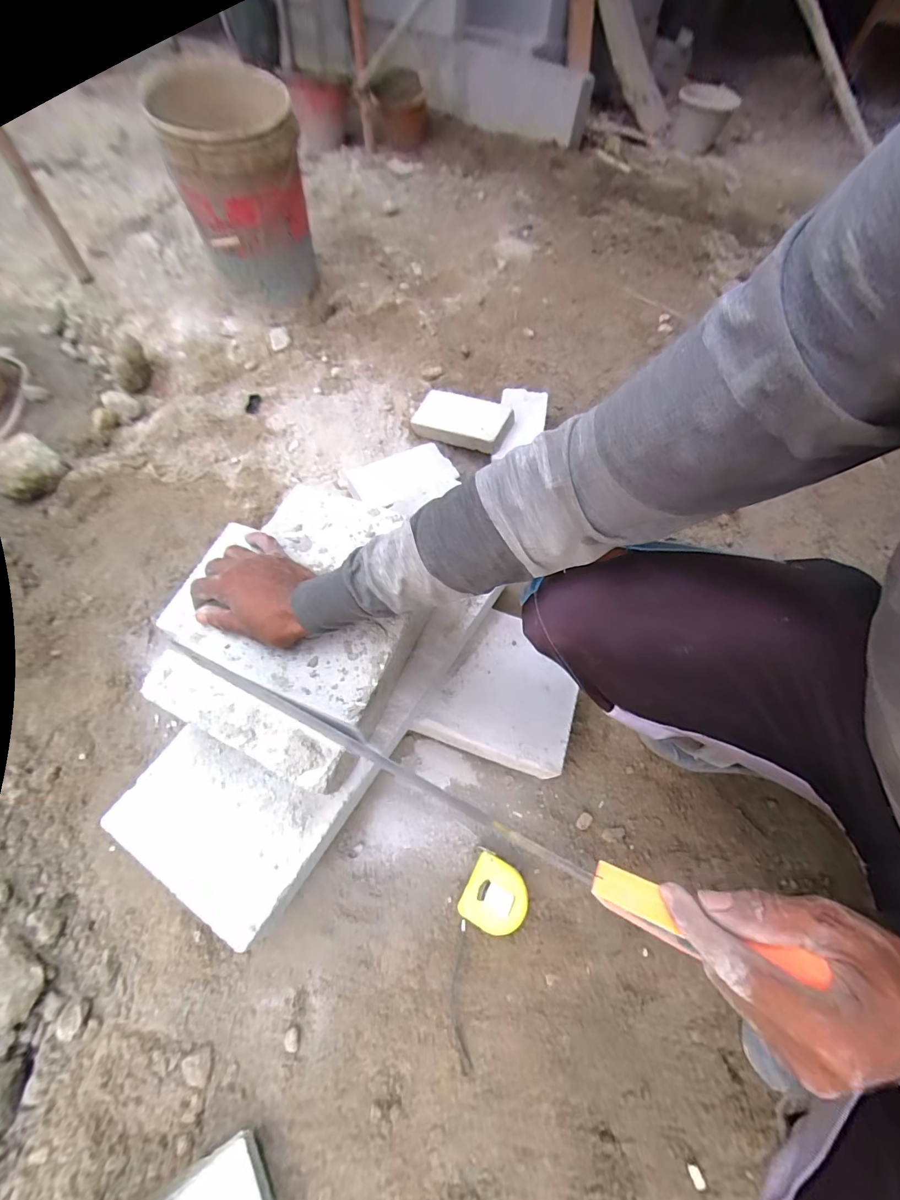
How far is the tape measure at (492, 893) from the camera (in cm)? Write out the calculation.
Opposite edges: (511, 866), (481, 931)
True span ≈ 9.0 cm
Span in pixels = sqrt((511 - 481)^2 + (931 - 866)^2) = 72 px
Focal length ≈ 420 px
Distance from the camera = focal length * true span / span in pixels = 420 * 9.0 / 72 = 52.5 cm
